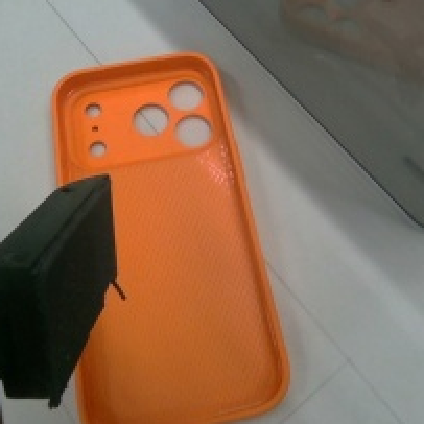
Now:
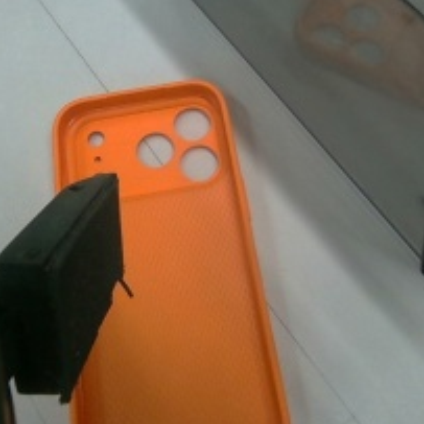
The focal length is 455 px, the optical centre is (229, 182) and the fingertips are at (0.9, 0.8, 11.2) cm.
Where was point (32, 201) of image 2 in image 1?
[31, 170]
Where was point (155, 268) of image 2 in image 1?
[153, 229]
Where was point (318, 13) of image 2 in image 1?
out of view
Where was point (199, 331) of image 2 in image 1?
[198, 289]
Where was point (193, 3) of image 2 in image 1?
out of view
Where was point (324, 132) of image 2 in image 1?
[312, 100]
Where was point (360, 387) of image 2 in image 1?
[354, 334]
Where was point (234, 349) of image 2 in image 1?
[234, 311]
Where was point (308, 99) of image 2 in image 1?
[295, 68]
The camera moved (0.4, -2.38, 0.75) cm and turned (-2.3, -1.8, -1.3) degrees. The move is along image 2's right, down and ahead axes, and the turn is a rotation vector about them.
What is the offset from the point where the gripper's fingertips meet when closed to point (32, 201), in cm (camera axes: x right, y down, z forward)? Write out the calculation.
In image 1: (31, 170)
Lens distortion: small
Corrected for the turn = (31, 170) rotated by (2.3, 1.8, 1.3) degrees = (48, 148)
Shift in y = 148 − 201 = -53 px
Pixels from centre = 148 − 182 = -34 px
Depth = (focal length × move down − pixels from centre × move ahead) ÷ shift = (455 × (-2.38) − (-34) × 0.75) ÷ (-53) = (-1082.9 − (-25.5)) ÷ (-53) = -1057.4 ÷ (-53) = 20.0 cm
Right of the camera = (x − centre x) × depth ÷ focal length = (32 − 229) × 20.0 ÷ 455 = -8.7 cm
Down from the camera = (y − centre y) × depth ÷ focal length = (201 − 182) × 20.0 ÷ 455 = 0.8 cm
From the fingertips = (right, down, depth) − fingertips = (-8.7, 0.8, 20.0) − (0.9, 0.8, 11.2) = (-9.6, 0.0, 8.8) cm
If I closed now, would that point be between the fingertips? no
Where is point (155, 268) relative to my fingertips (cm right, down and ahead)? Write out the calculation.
In image 1: (153, 229)
Lens distortion: small
Corrected for the turn = (153, 229) rotated by (2.3, 1.8, 1.3) degrees = (167, 209)
Shift in y = 209 − 268 = -59 px
Pixels from centre = 209 − 182 = 27 px
Depth = (focal length × move down − pixels from centre × move ahead) ÷ shift = (455 × (-2.38) − 27 × 0.75) ÷ (-59) = (-1082.9 − 20.25) ÷ (-59) = -1103.15 ÷ (-59) = 18.7 cm
Right of the camera = (x − centre x) × depth ÷ focal length = (155 − 229) × 18.7 ÷ 455 = -3.0 cm
Down from the camera = (y − centre y) × depth ÷ focal length = (268 − 182) × 18.7 ÷ 455 = 3.5 cm
From the fingertips = (right, down, depth) − fingertips = (-3.0, 3.5, 18.7) − (0.9, 0.8, 11.2) = (-3.9, 2.7, 7.5) cm
If I closed now, would that point be between the fingertips? no
